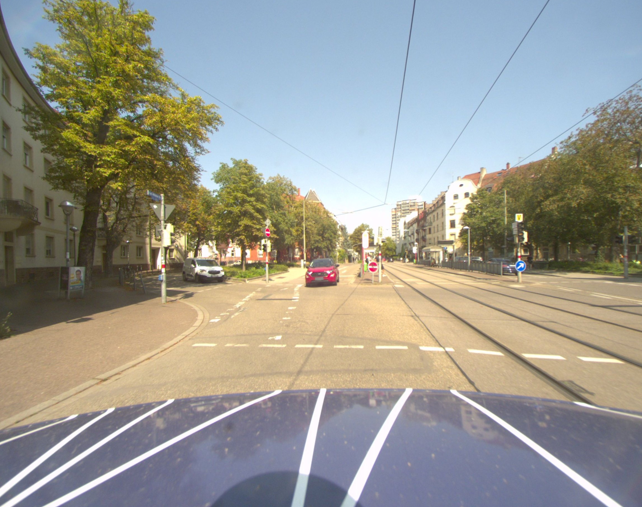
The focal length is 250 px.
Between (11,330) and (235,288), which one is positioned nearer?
(11,330)

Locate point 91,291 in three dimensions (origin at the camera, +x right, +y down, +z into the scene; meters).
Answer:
(-11.44, 1.93, 12.67)

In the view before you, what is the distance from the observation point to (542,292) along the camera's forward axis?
11.0m

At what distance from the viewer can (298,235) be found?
4720 centimetres

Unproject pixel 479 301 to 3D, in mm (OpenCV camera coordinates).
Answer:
(5745, 1758, 9115)

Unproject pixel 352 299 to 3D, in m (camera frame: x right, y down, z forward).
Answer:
(1.26, 1.84, 10.06)

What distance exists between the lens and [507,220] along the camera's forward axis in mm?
32788

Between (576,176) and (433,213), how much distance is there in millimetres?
58154

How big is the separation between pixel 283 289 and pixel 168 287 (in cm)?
771

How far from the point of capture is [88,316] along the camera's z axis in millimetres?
7672

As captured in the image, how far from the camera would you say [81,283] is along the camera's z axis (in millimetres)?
9817

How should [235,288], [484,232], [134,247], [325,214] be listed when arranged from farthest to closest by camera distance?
[325,214], [484,232], [134,247], [235,288]

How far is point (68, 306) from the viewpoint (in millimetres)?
9132

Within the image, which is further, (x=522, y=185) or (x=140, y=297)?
(x=522, y=185)

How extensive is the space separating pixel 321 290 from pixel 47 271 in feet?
72.5

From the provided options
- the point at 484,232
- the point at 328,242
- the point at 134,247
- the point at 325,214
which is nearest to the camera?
the point at 134,247

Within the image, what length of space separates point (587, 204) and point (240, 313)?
79.0 feet

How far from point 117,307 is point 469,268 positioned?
81.8 ft

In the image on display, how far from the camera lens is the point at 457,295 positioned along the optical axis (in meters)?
10.7

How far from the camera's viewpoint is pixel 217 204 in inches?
1060

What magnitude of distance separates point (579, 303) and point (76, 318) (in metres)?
15.9

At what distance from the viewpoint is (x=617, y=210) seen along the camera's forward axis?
61.4 ft

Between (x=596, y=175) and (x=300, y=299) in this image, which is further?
(x=596, y=175)
